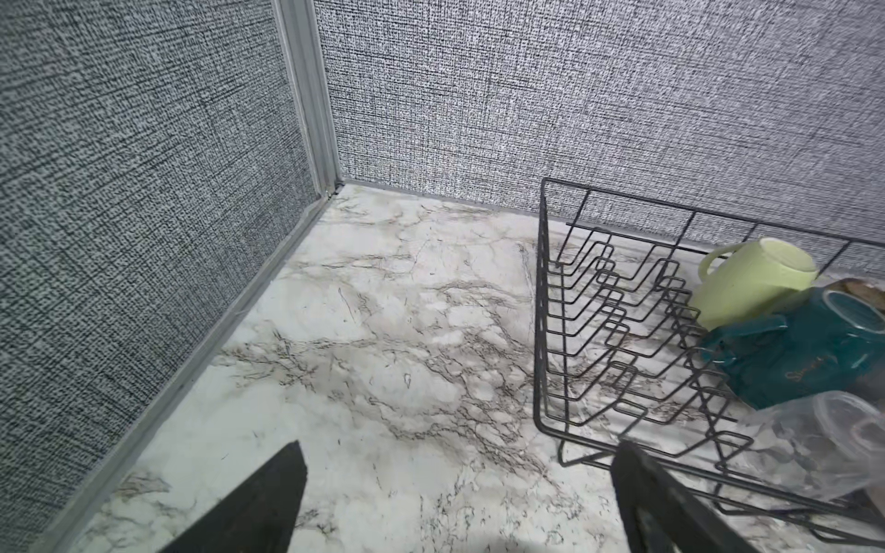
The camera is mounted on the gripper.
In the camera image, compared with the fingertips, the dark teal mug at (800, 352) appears higher.
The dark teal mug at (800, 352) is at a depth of 28.0 cm.
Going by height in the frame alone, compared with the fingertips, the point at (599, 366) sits higher.
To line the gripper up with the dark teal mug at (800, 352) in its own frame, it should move 31.7 cm to the right and 8.9 cm down.
